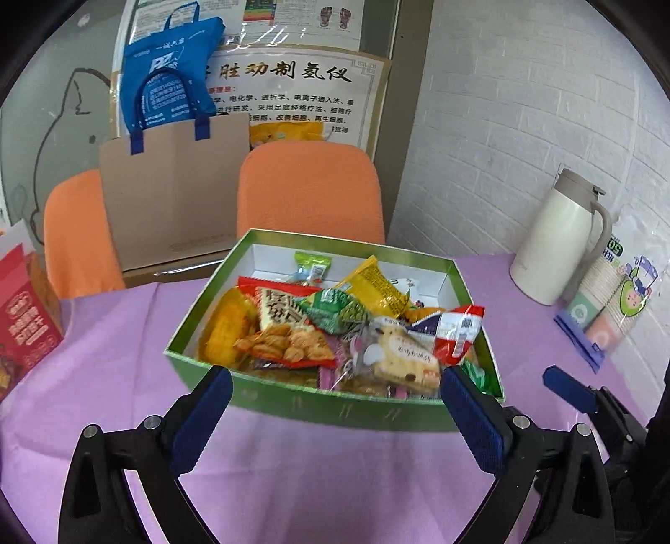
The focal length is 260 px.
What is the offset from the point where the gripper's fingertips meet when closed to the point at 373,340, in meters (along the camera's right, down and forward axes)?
(0.028, 0.000, 0.059)

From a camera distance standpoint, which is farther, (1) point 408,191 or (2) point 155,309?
(1) point 408,191

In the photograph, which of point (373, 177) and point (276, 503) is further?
point (373, 177)

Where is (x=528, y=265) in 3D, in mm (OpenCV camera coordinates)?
(363, -54, 385)

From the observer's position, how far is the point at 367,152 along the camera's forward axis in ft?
2.830

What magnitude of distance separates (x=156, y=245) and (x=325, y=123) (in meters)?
0.662

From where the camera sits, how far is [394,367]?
0.183 metres

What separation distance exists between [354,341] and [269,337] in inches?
2.66

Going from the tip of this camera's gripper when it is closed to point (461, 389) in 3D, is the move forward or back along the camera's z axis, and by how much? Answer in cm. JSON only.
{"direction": "back", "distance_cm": 4.4}

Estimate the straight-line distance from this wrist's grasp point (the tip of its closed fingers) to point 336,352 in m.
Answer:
0.082

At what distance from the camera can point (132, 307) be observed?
0.270 metres

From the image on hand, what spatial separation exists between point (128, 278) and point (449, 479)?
825mm

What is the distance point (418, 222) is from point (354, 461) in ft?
2.868

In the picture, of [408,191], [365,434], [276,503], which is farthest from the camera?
[408,191]

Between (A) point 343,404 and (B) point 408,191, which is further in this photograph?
(B) point 408,191

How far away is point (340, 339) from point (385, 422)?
8.2 cm

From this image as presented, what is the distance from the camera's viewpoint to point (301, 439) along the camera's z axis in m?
0.196

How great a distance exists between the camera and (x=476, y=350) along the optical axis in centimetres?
22.6

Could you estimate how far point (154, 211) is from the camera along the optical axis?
1.702 feet

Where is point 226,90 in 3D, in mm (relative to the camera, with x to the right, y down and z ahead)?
(-347, -644, 572)

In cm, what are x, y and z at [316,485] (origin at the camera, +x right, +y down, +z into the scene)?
(-1.5, 15.4, 16.5)

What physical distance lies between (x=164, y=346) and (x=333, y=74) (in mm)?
879

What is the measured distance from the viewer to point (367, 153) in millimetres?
864

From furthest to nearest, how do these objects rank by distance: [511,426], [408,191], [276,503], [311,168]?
[408,191]
[311,168]
[276,503]
[511,426]

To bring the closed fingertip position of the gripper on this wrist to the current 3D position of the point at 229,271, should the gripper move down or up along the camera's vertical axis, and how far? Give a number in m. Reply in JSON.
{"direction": "up", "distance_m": 0.060}

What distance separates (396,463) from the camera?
18.4cm

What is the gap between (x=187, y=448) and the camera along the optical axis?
62 millimetres
